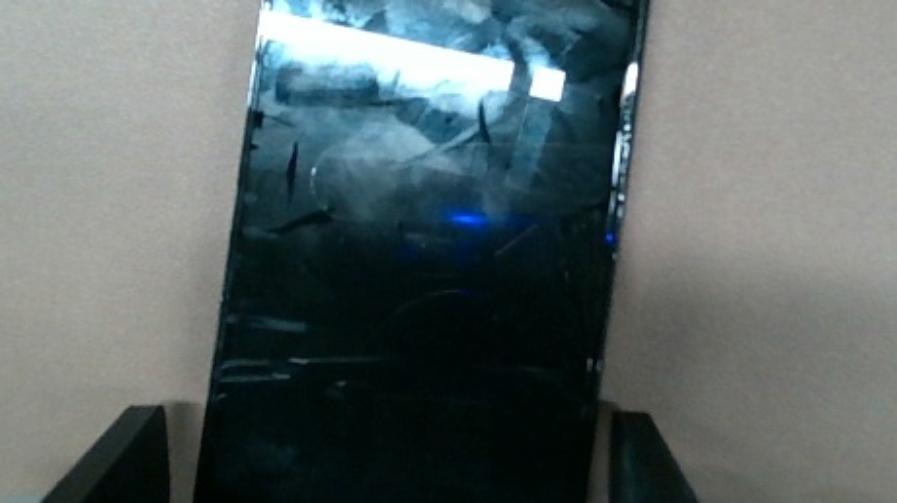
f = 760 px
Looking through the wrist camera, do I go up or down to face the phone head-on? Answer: Up
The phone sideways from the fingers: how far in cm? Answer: Right by 0.8 cm
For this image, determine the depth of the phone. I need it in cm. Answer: 13.9 cm
